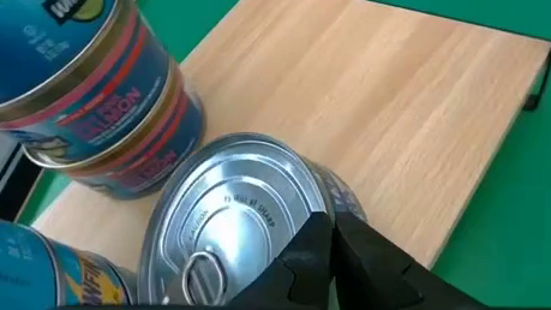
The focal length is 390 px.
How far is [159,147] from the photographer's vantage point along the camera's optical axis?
19.2 cm

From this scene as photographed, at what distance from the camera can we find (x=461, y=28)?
0.200m

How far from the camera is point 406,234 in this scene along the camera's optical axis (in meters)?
0.156

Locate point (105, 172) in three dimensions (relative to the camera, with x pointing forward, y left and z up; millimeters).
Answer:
(188, 80, -8)

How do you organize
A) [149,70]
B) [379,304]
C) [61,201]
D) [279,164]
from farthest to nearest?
[61,201], [149,70], [279,164], [379,304]

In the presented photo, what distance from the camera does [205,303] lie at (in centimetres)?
12.4

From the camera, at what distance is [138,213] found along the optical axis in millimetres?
207

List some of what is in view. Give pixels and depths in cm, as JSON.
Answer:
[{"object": "silver-lidded tin", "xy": [231, 234], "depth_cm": 12.8}]

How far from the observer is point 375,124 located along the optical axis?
188 mm

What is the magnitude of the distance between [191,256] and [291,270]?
70 millimetres

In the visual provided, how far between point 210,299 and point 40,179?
25.3 cm

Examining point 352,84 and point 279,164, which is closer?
point 279,164

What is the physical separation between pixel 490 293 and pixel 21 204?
324 millimetres

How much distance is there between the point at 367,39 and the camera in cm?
21.9

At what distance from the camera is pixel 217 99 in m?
0.234

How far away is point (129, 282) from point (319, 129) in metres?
0.111

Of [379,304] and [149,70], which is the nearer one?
[379,304]

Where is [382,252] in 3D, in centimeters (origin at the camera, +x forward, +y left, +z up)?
(7.7, -2.2, -2.0)
